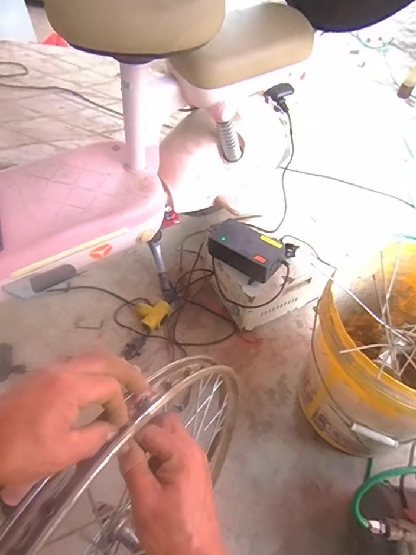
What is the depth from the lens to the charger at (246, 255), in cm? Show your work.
Opposite edges: (211, 229), (278, 268)
Real size across the line of sight ≈ 18.3 cm
Size in the image = √((278 - 211)² + (268 - 229)²) = 78 px
Focal length ≈ 360 px
Distance from the camera = focal length · real size / size in the image = 360 · 18.3 / 78 = 84.5 cm
